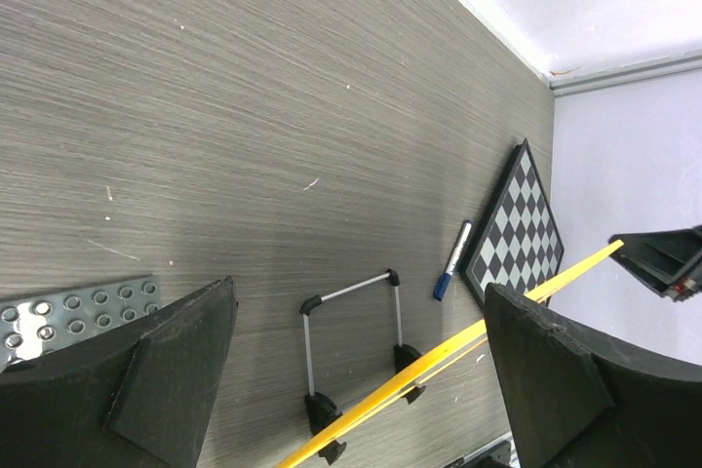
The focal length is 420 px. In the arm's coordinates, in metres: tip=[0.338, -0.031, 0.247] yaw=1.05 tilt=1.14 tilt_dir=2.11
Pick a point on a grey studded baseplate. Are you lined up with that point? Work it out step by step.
Grey studded baseplate: at (51, 316)
Going straight down, the gripper lands at: (130, 270)
Offset right in the picture ≈ -0.048 m
Offset up in the picture ≈ -0.029 m
Picture right, in the arm's axes = (cos(yaw), sin(yaw)) = (cos(1.05), sin(1.05)) = (0.498, 0.867)
Picture up, in the arm's axes = (-sin(yaw), cos(yaw)) = (-0.867, 0.498)
Move = offset right · picture right + offset up · picture up = -0.048 · (0.498, 0.867) + (-0.029) · (-0.867, 0.498) = (0.001, -0.056) m
New position = tip + move = (0.338, -0.031) + (0.001, -0.056) = (0.339, -0.087) m
Distance to move = √(0.001² + (-0.056)²) = 0.056 m
Lined up (within 0.02 m)? 0.056 ≥ 0.02, so no
